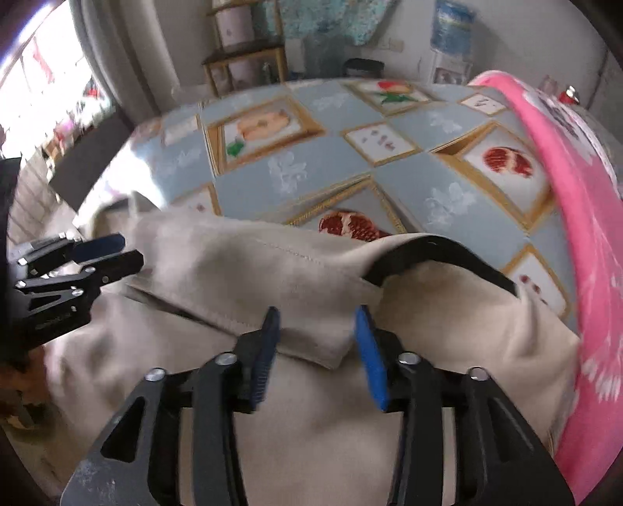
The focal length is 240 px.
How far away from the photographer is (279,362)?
0.406ft

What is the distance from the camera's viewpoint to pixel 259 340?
0.089 m

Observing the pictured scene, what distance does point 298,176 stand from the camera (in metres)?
0.215

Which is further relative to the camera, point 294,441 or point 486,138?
point 486,138

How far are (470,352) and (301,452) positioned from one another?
0.107 meters

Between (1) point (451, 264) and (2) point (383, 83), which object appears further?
(2) point (383, 83)

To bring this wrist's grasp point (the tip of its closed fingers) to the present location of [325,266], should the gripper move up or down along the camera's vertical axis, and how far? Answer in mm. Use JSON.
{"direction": "up", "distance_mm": 30}

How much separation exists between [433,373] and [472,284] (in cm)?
8.2

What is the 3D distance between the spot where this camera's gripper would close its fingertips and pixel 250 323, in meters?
0.040

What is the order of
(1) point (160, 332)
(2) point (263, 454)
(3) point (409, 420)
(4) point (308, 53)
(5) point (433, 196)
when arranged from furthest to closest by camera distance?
(4) point (308, 53) > (5) point (433, 196) > (1) point (160, 332) > (2) point (263, 454) > (3) point (409, 420)

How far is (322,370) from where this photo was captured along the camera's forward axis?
0.120 metres

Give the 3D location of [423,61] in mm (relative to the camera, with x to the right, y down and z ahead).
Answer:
(690, -1261, 1058)

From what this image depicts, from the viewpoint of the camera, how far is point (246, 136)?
0.256m

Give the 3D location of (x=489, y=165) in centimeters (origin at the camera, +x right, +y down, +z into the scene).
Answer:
(17.8, -9.3, 18.8)

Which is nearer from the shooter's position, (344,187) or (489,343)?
(489,343)

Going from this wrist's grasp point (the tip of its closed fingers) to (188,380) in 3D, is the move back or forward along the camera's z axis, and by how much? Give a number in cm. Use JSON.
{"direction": "back", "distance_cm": 6.0}

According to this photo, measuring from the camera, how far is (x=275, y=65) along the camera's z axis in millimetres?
1256

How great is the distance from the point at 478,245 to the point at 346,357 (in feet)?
0.428

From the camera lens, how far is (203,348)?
0.123 meters

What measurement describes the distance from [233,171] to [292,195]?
0.078 meters

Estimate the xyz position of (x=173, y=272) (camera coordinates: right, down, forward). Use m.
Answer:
(-0.098, 0.011, 0.140)

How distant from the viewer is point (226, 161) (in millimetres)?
237

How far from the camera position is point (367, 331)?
0.322ft

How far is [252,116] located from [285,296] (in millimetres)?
270

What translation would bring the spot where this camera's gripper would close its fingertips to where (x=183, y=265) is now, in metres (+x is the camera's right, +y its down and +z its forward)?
(-0.089, -0.030, 0.011)

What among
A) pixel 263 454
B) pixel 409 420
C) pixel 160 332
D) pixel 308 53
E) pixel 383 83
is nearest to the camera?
pixel 409 420

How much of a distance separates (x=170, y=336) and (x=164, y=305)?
0.029m
